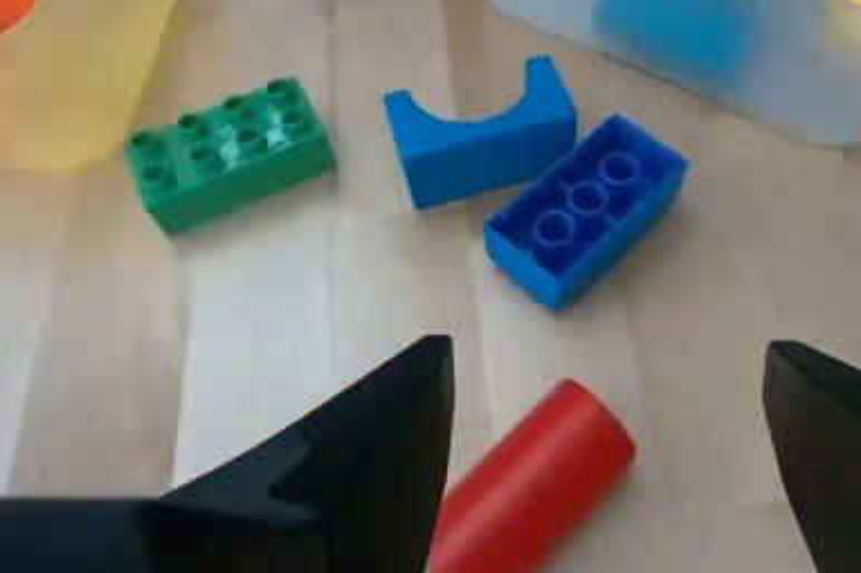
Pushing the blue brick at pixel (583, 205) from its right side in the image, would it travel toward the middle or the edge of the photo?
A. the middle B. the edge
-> A.
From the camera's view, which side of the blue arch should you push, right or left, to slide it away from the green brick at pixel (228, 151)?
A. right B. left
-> B.
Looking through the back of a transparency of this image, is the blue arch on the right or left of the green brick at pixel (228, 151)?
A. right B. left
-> B.
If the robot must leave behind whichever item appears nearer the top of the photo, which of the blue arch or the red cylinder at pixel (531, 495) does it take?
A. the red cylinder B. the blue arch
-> A.
